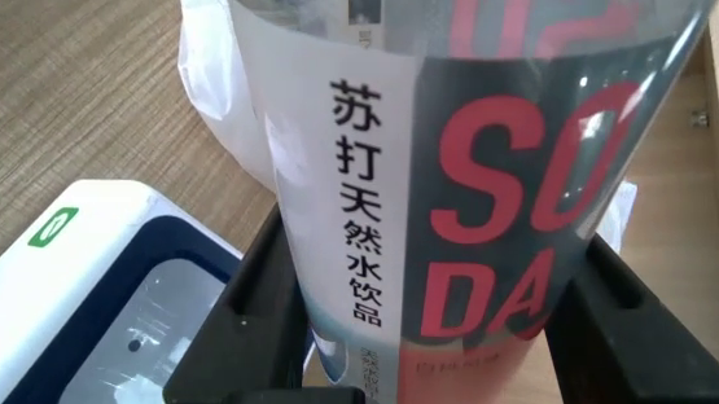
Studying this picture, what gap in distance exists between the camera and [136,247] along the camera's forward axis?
0.639 feet

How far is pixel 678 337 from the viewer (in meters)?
0.073

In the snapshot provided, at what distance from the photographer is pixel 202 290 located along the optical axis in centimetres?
22.5

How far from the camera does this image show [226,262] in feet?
0.757

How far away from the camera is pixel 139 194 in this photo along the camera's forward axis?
0.198m

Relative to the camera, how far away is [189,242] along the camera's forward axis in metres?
0.219
